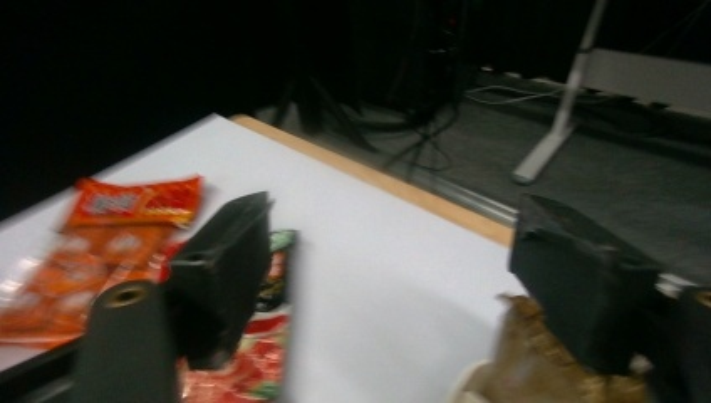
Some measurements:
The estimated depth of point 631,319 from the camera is 6.6 centimeters.
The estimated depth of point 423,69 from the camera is 158.4 centimeters.
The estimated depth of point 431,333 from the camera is 33.7 centimeters.
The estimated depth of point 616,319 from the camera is 6.6 centimeters.
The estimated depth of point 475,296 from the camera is 36.1 centimeters.
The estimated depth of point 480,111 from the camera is 183.2 centimeters.
